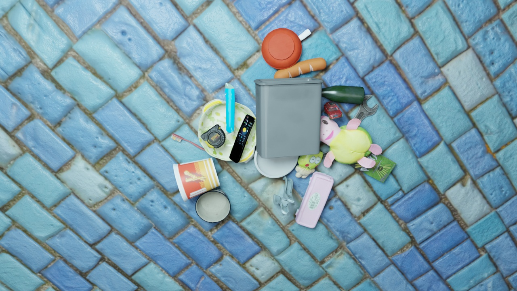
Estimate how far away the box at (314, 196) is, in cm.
127.6
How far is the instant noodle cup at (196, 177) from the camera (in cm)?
118.0
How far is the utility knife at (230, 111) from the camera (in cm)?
110.8
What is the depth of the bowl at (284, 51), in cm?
109.6
